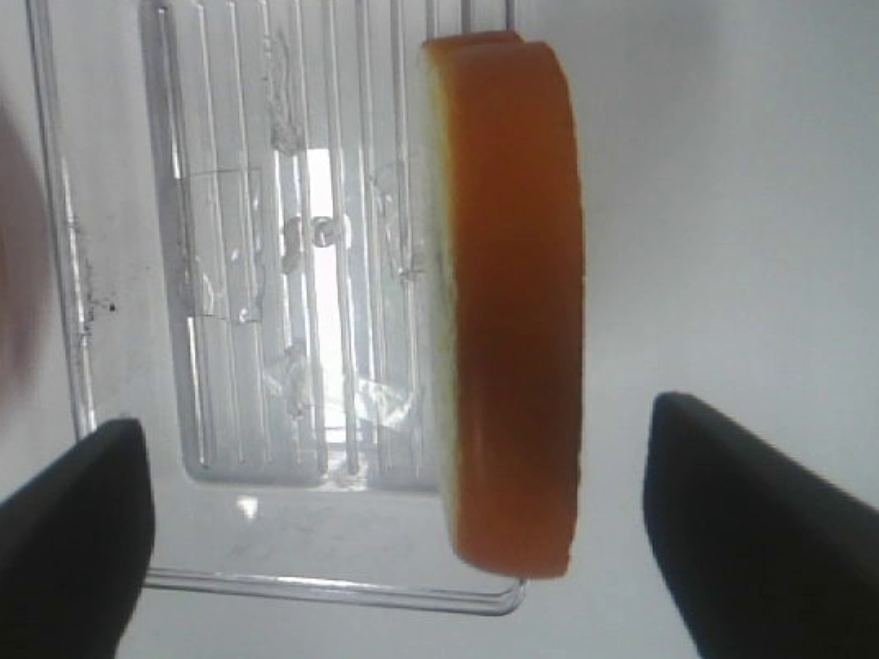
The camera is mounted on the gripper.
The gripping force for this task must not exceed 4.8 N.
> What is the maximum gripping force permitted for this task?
The maximum permitted gripping force is 4.8 N.
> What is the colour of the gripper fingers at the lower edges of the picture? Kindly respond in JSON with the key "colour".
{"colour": "black"}
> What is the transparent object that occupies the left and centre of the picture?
A clear, ridged plastic tray
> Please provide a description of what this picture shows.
The picture shows a long, orange-brown item resembling a slice of bread standing on its edge at the side of a clear, ridged plastic tray, with dark gripper fingers at the lower left and right.
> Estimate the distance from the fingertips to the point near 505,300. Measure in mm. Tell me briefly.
Around 30 mm, I'd say.
